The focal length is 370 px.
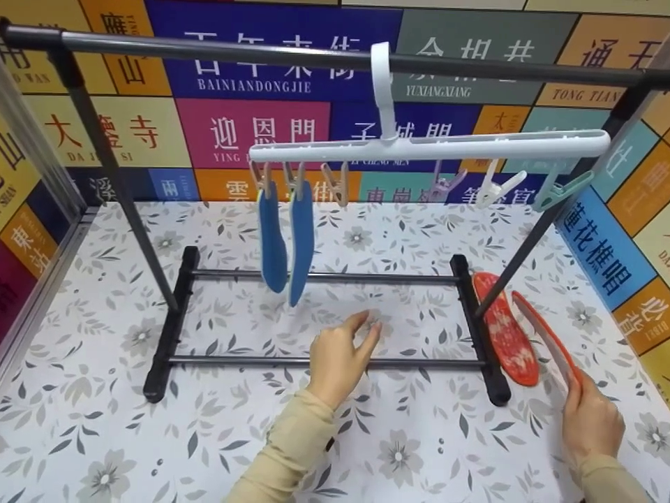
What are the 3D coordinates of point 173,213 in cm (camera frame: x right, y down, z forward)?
(-39.2, -9.3, 88.4)

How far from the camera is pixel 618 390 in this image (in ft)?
2.196

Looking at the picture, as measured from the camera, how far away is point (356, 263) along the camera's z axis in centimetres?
81.1

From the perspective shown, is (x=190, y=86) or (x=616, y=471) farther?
(x=190, y=86)

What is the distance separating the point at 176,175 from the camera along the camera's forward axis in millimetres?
867

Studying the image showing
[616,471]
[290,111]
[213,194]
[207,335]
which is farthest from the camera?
[213,194]

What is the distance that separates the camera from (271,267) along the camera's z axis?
606mm

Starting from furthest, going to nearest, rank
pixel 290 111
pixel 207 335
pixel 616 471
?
pixel 290 111 → pixel 207 335 → pixel 616 471

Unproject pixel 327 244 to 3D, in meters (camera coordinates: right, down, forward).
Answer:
(-0.018, -0.015, 0.839)

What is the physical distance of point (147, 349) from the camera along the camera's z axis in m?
0.644

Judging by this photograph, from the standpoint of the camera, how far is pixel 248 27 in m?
0.634

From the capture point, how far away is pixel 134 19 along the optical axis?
1.994ft

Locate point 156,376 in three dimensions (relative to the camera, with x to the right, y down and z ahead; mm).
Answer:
(-291, 205, 589)

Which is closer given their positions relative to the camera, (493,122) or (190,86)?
(190,86)

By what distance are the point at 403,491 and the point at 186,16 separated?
818 mm

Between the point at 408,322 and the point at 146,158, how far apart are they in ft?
2.221

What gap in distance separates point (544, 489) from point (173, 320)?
0.657 meters

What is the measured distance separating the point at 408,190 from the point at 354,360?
0.582m

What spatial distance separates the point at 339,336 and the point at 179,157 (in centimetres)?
59.9

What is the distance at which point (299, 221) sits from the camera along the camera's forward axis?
52.6 cm

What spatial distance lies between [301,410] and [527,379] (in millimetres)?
444

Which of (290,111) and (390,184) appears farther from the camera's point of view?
(390,184)

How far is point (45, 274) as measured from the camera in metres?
0.782
